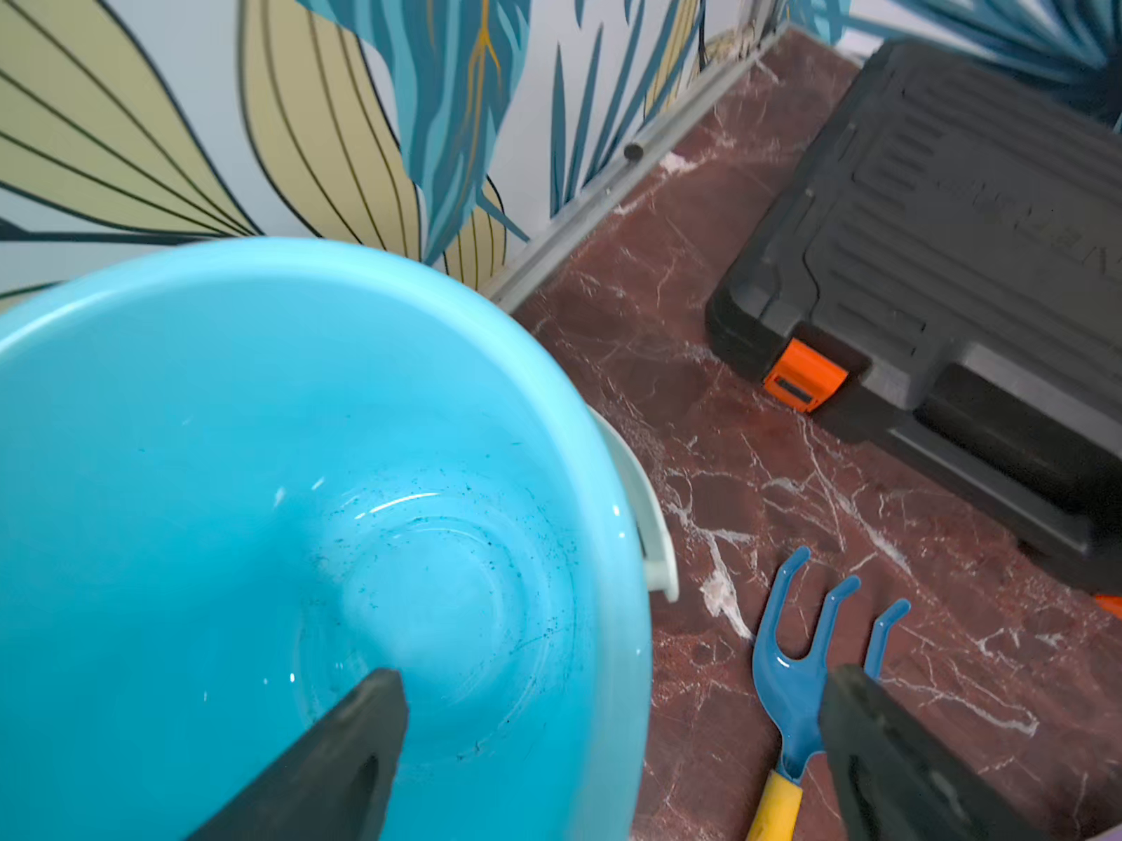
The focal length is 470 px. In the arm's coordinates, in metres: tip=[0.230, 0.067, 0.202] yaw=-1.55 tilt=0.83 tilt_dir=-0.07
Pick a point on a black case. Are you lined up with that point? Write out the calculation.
Black case: at (1041, 290)
Where the gripper would land if lowered straight down: (582, 632)
Offset right in the image ≈ 0.267 m
Offset up in the image ≈ 0.175 m
Image right, in the arm's axes = (cos(yaw), sin(yaw)) = (cos(-1.55), sin(-1.55)) = (0.021, -1.000)
Image up, in the arm's axes = (-sin(yaw), cos(yaw)) = (1.000, 0.021)
Move = offset right * image right + offset up * image up = 0.267 * (0.021, -1.000) + 0.175 * (1.000, 0.021) = (0.181, -0.263) m
Goal = tip + move = (0.230, 0.067) + (0.181, -0.263) = (0.411, -0.196) m
Distance to move = sqrt(0.181^2 + (-0.263)^2) = 0.319 m
Lined up (within 0.02 m)? 0.319 >= 0.02, so no
